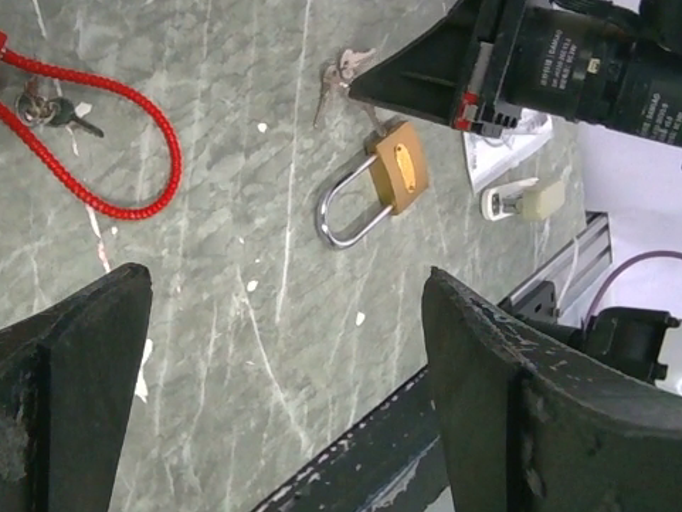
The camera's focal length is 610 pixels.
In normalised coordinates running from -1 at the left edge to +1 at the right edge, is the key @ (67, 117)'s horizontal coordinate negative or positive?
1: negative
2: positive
1
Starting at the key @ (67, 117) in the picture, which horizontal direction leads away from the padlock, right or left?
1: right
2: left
2
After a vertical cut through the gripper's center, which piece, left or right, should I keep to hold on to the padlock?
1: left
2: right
2
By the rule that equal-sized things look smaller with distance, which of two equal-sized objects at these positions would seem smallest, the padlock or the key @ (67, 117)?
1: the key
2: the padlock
2
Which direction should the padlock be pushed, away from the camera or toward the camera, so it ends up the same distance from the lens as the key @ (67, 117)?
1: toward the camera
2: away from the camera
1
